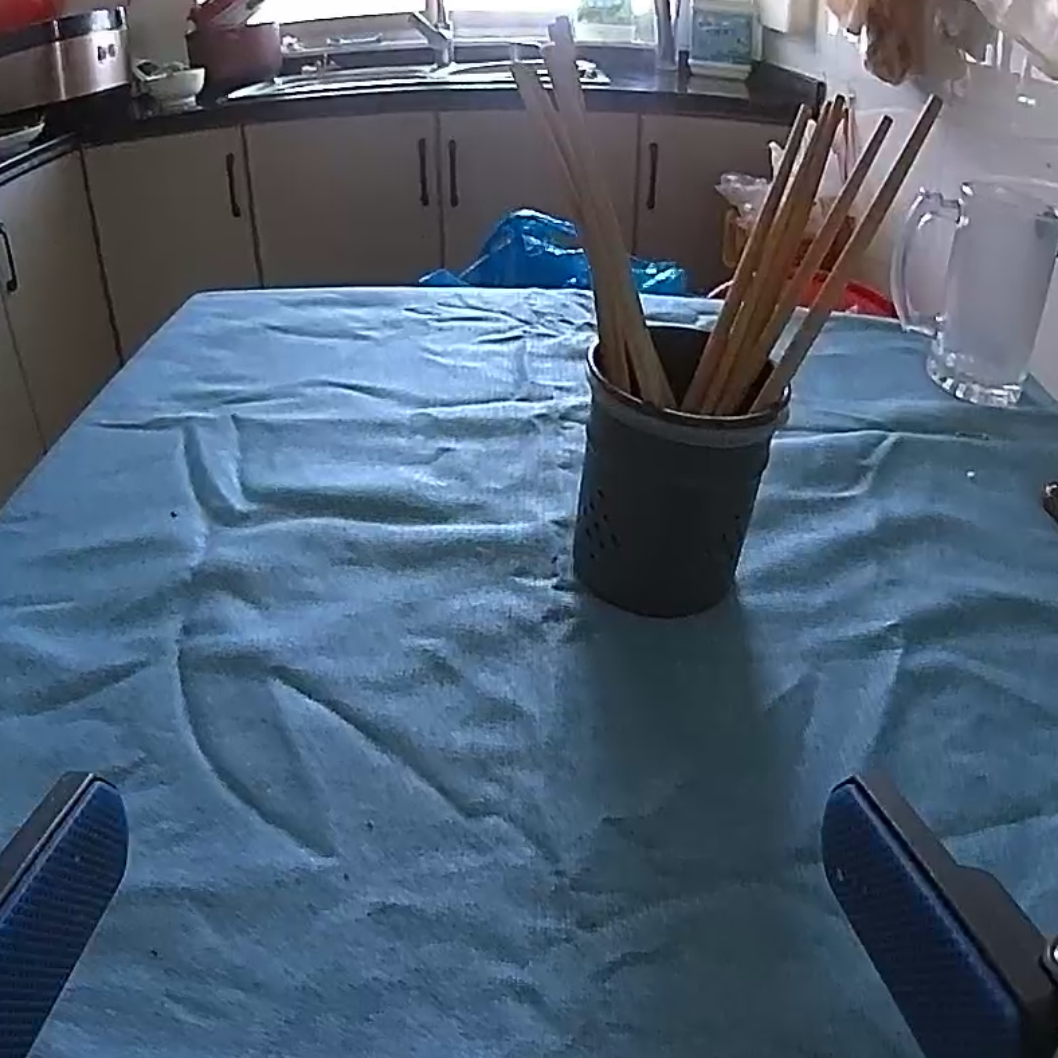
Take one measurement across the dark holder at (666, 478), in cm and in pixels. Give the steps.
Actual size ≈ 7.1 cm
Edge pixels: (581, 474), (751, 511)
Size in pixels = √((751 - 581)² + (511 - 474)²) = 174 px
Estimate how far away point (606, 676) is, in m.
0.32
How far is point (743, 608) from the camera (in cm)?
35.5
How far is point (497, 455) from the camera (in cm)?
45.3
